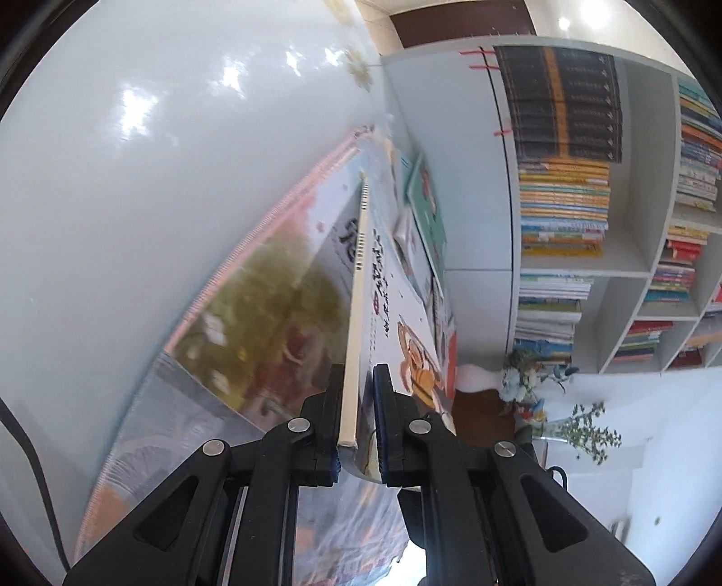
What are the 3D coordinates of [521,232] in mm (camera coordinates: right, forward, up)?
(362, 524, 153)

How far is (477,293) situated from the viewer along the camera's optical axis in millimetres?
654

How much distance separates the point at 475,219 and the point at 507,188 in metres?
0.099

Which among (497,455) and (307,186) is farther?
(307,186)

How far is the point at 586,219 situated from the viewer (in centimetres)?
41.9

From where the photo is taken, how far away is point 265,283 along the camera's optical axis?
0.466 feet

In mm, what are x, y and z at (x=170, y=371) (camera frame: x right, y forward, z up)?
(-89, 107, -33)

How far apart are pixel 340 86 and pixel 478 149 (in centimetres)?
28.2

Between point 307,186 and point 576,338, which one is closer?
point 307,186

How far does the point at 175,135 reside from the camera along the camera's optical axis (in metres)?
0.099

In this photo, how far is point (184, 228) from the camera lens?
0.114 meters

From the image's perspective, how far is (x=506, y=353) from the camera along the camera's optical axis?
31.11 inches

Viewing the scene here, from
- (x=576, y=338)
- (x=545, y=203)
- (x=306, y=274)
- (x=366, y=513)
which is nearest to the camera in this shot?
(x=306, y=274)

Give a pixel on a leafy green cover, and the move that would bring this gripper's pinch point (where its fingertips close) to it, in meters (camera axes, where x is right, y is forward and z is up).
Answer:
(261, 325), offset (-0.051, 0.009, 0.022)

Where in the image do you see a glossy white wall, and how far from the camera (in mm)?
(158, 179), 97 mm

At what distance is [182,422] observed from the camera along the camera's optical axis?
0.109 meters

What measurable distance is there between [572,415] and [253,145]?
4.288 feet

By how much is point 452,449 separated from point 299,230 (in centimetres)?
14.6

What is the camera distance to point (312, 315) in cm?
18.0
